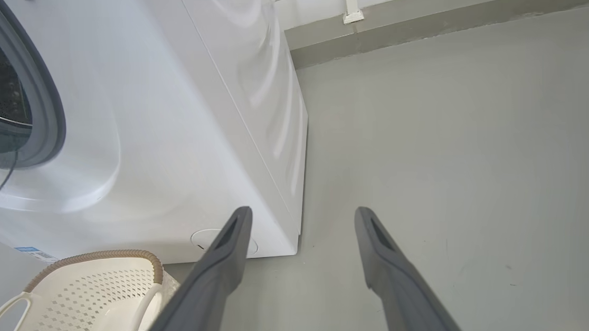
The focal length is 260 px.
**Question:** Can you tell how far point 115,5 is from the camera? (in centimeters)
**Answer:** 16.7 centimeters

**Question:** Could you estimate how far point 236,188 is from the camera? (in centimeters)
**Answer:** 30.6 centimeters

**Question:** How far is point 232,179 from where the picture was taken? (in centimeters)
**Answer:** 29.3 centimeters

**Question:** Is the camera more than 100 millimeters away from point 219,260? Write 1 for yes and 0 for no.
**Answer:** 0

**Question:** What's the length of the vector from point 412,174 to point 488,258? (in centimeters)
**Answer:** 18.3 centimeters

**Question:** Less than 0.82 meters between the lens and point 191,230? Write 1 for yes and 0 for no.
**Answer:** 1

